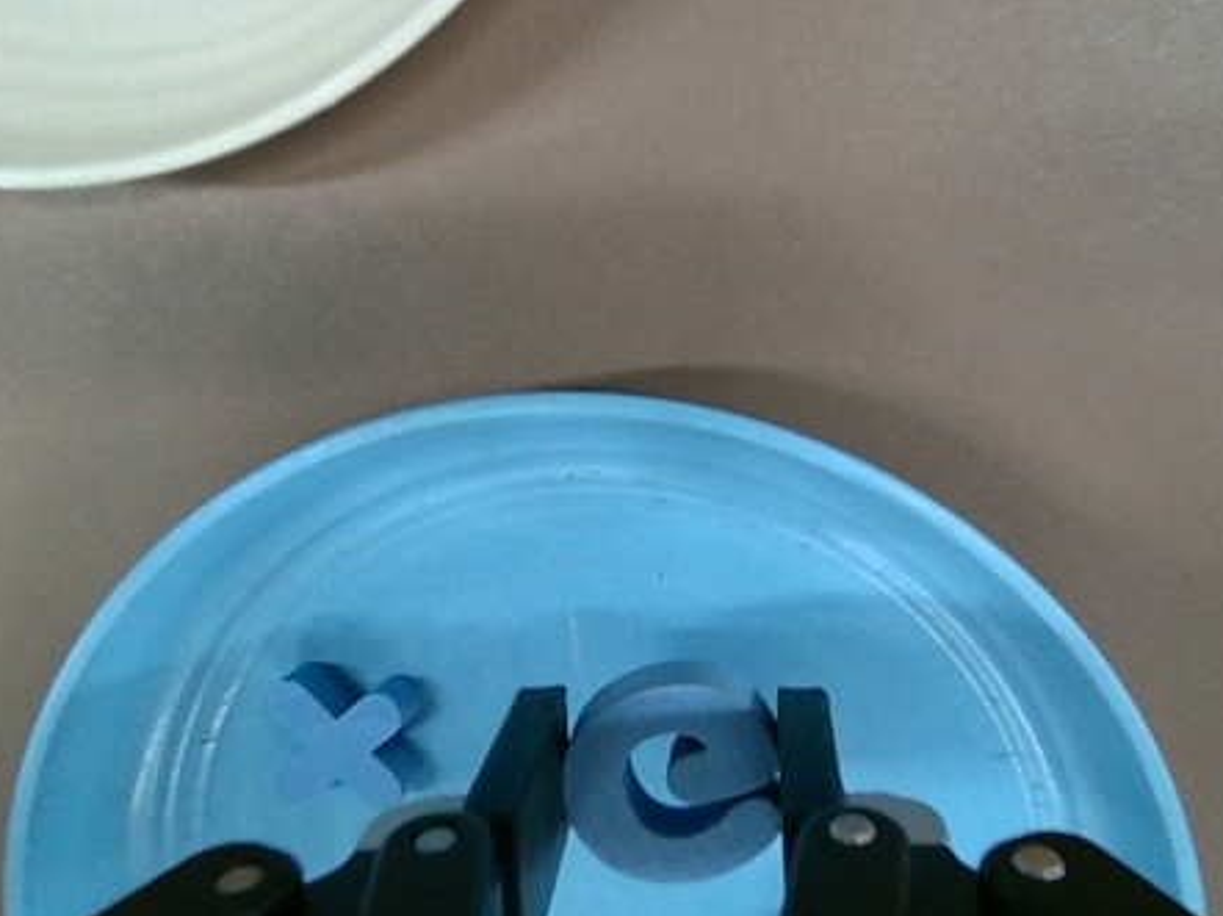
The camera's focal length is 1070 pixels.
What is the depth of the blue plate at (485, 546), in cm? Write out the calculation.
Real span ≈ 16.3 cm
Edge pixels: (55, 684), (1089, 642)
Span in the image = sqrt((1089 - 55)^2 + (684 - 642)^2) = 1035 px
Depth = focal length * real span / span in the image = 1070 * 16.3 / 1035 = 16.9 cm
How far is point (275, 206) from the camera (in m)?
0.18
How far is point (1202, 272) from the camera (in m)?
0.18
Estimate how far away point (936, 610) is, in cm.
18.1
